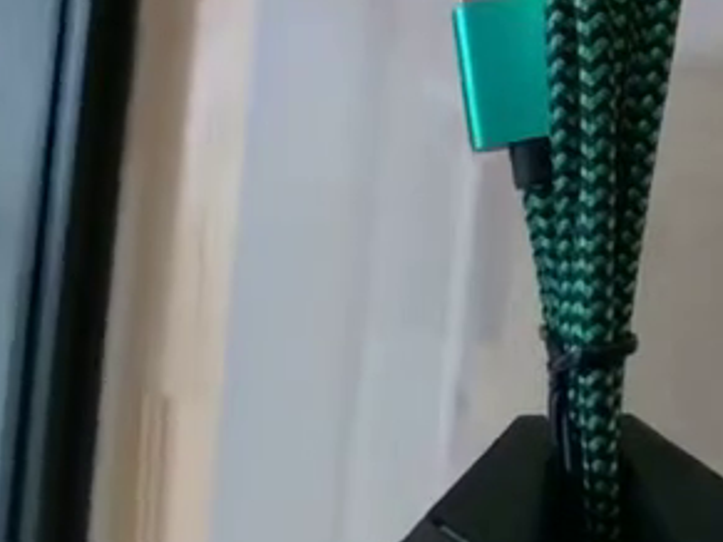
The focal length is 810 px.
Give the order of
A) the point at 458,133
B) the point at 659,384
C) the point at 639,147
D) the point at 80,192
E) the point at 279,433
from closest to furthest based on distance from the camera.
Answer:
1. the point at 639,147
2. the point at 659,384
3. the point at 458,133
4. the point at 279,433
5. the point at 80,192

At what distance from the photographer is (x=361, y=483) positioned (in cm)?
23.5

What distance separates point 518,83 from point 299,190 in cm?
16.8

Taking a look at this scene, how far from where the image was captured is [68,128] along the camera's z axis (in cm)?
28.8

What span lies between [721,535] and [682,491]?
11 mm

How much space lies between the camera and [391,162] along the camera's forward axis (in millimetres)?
236

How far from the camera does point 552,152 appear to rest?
3.33 inches

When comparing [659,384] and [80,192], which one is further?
[80,192]

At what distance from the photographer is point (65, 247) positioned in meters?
0.287

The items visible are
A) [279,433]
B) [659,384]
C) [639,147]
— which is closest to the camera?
[639,147]

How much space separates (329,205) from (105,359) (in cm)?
10.1

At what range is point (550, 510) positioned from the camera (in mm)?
82

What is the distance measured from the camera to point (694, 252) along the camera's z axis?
0.190 metres

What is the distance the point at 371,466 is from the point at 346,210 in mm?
75

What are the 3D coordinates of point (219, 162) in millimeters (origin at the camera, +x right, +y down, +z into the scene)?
(-43, -34, 269)

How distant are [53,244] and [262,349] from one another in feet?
0.276

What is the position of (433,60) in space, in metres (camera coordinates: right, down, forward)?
(0.021, -0.059, 0.231)

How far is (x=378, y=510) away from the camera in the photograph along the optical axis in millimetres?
232

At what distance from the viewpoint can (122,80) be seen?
29.0 cm

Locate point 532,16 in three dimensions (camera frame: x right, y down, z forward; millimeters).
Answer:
(19, -27, 86)

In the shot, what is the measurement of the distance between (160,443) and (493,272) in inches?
5.11

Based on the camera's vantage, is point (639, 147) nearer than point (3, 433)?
Yes

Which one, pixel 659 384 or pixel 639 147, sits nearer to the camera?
pixel 639 147
